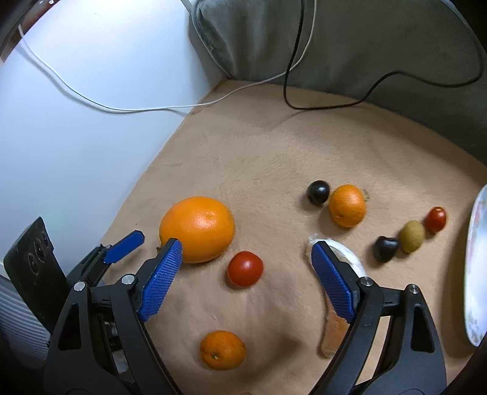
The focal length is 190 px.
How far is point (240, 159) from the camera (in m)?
0.230
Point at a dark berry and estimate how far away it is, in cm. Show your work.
Position in the image: (318, 192)
Endpoints: (312, 204), (324, 180)
Apparent size = √((324 − 312)² + (204 − 180)²) = 27 px
Real size ≈ 2.4 cm
Distance from the camera = focal length × real size ÷ apparent size = 190 × 2.4 ÷ 27 = 16.9 cm
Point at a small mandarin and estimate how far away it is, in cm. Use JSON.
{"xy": [223, 350], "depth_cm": 10.6}
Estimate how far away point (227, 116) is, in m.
0.287
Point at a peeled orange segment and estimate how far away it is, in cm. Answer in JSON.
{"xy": [334, 334], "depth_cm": 9.9}
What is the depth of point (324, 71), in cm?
20.7
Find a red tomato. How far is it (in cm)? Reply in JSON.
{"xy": [245, 268], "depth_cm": 14.2}
